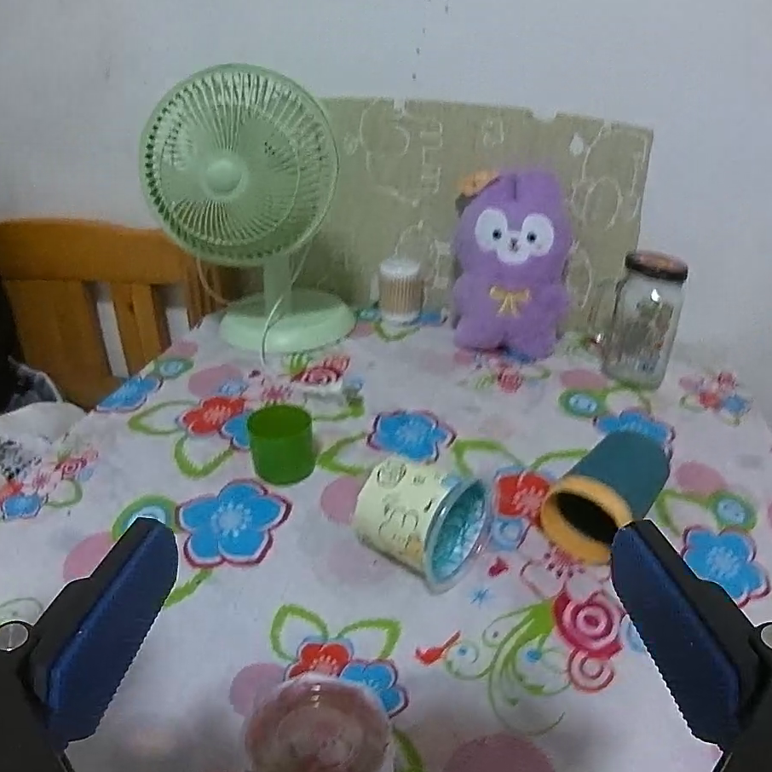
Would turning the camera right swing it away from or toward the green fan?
Away from
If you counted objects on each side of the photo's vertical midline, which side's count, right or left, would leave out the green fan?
Right
